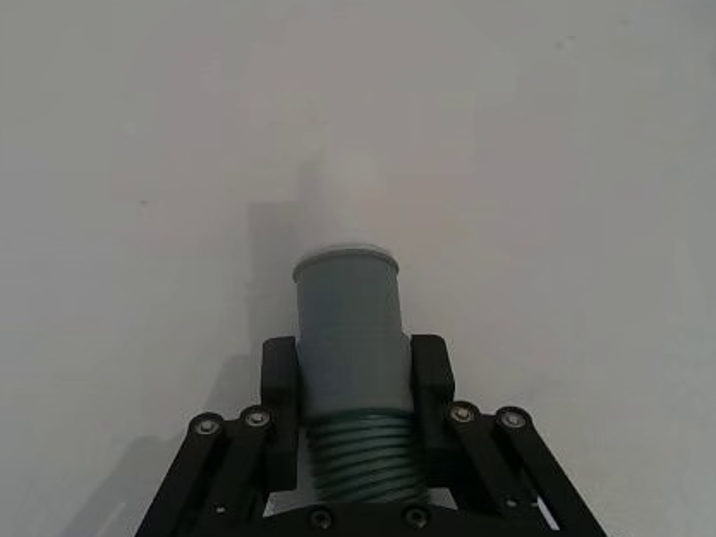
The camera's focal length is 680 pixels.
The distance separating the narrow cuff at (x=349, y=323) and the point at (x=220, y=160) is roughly 68 mm.
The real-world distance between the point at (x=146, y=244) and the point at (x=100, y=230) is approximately 13 mm.
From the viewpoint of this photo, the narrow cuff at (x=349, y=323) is 153 mm away.
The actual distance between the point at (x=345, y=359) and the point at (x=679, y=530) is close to 87 mm.
